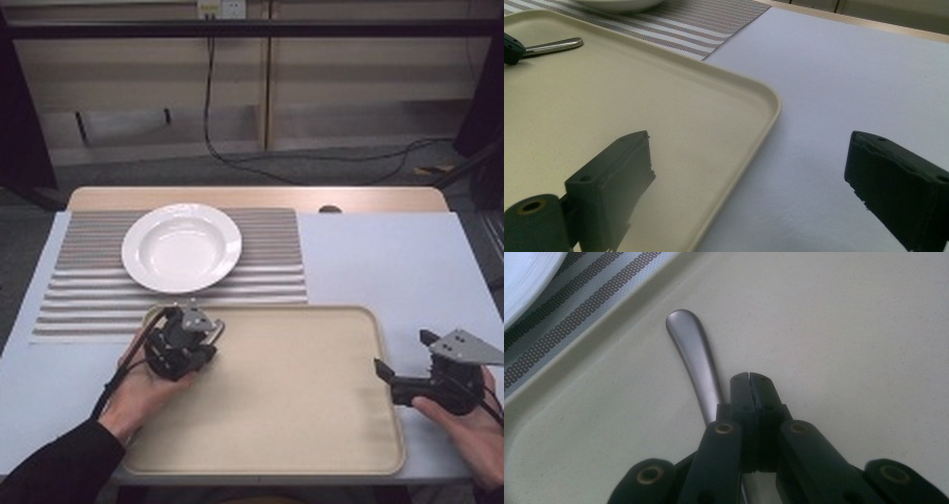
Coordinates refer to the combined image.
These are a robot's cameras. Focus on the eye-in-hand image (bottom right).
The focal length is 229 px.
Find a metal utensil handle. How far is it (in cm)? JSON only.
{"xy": [694, 357], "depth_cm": 12.2}
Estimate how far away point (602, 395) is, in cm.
12.0
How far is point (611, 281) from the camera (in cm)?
14.9
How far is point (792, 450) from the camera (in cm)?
6.2
